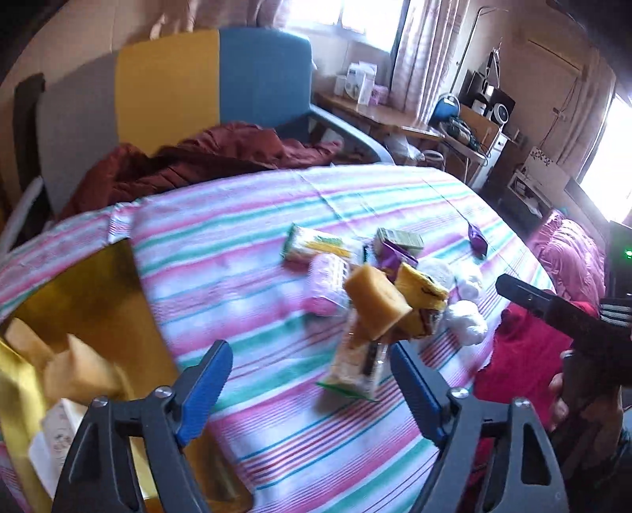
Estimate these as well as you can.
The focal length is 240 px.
Before I do anything, I need to know how wide the tan sponge block at pixel <380, 305> is. In m, please. 0.042 m
how long is the tan sponge block at pixel <380, 305>
In m, please. 0.058 m
